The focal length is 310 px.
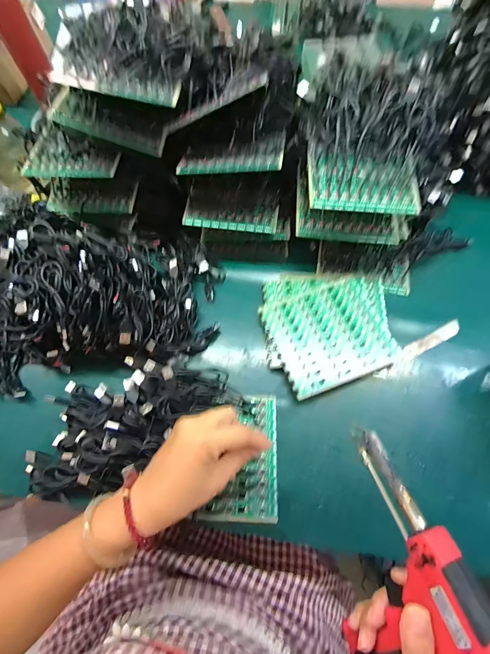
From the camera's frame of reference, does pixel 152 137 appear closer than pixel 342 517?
No

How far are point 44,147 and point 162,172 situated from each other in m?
0.171

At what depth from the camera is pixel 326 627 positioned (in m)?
0.398

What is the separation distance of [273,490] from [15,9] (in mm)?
919

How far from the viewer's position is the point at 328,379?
412 millimetres

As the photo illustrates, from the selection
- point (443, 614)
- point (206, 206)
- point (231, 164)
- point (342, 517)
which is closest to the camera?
point (443, 614)

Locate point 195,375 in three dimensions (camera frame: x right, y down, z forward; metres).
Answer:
(-0.064, 0.062, 0.406)

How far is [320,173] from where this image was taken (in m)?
0.410

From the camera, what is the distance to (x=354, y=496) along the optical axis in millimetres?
371

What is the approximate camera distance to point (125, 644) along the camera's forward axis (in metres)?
0.244

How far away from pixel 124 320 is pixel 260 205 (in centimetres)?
26.5

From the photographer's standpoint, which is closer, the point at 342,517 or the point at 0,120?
the point at 342,517

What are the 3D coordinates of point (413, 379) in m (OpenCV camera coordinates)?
(0.229, 0.071, 0.427)

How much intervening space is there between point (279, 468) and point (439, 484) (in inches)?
7.50

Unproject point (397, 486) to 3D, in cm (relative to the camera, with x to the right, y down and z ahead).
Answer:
(13.6, 14.3, 28.2)

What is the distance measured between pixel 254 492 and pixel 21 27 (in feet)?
2.984

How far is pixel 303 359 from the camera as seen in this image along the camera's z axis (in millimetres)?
425

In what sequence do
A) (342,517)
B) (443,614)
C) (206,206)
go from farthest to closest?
(206,206)
(342,517)
(443,614)

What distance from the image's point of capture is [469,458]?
38.3 centimetres

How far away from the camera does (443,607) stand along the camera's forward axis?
0.229 metres

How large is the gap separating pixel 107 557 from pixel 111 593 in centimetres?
18.8

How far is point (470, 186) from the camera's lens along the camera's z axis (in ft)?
1.820

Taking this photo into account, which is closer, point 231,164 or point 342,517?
point 342,517
